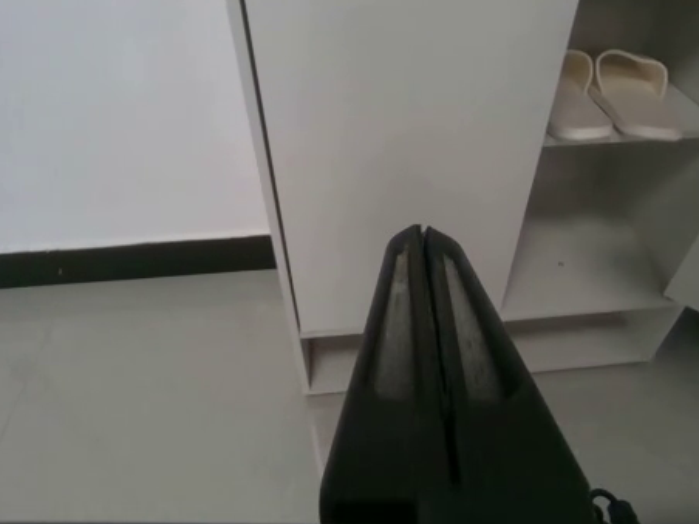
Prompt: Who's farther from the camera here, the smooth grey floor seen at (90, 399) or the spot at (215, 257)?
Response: The farther one is the spot at (215, 257).

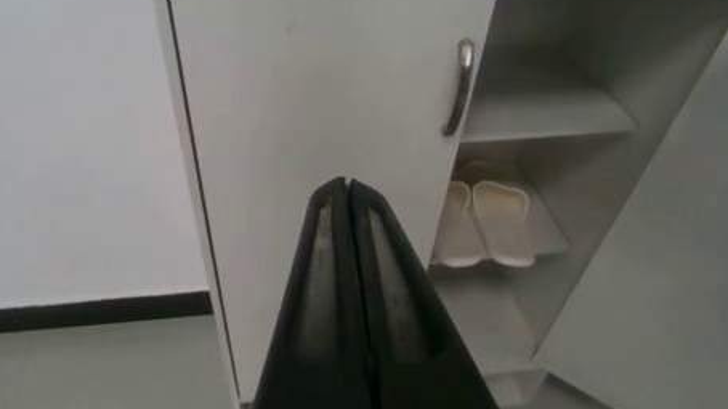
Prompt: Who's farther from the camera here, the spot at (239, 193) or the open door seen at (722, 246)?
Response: The farther one is the open door seen at (722, 246).

